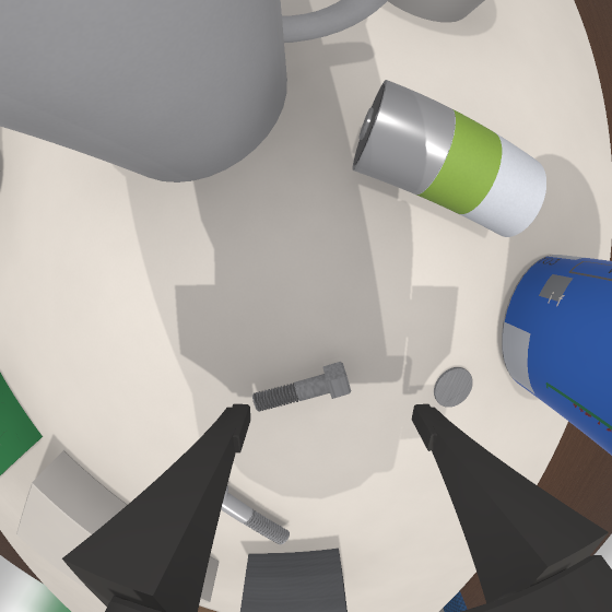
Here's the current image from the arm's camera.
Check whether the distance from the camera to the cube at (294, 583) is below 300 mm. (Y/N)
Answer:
Y
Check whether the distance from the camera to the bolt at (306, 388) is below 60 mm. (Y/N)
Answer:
N
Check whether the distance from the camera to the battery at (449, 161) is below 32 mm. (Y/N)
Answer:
N
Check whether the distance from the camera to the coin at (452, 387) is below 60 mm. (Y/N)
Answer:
N
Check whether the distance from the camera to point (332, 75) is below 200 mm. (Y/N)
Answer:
Y
